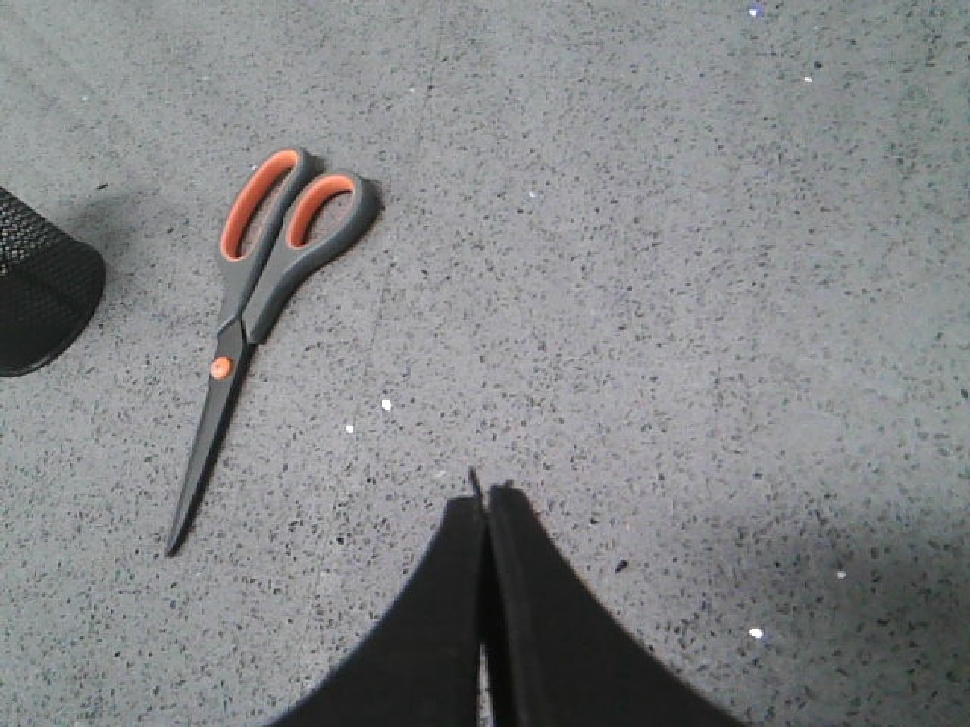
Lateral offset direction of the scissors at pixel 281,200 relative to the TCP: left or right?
left

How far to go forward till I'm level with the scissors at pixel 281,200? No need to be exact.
about 0.26 meters

